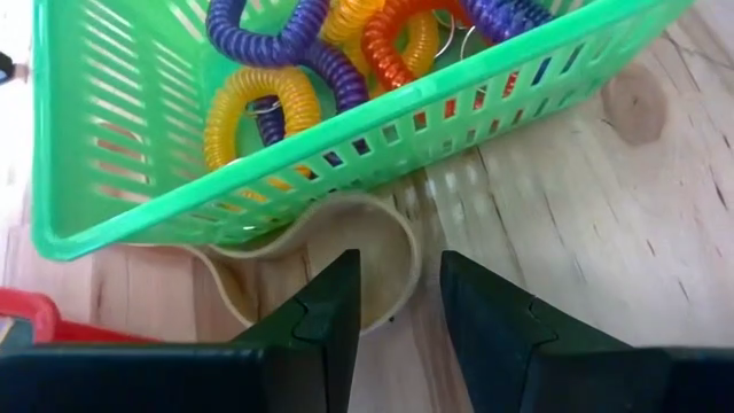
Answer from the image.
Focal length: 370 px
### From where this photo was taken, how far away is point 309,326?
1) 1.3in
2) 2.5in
2

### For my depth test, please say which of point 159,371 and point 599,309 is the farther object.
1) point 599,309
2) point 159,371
1

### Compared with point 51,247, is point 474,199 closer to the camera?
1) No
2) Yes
1

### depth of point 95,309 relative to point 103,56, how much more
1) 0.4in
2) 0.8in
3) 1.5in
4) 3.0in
2

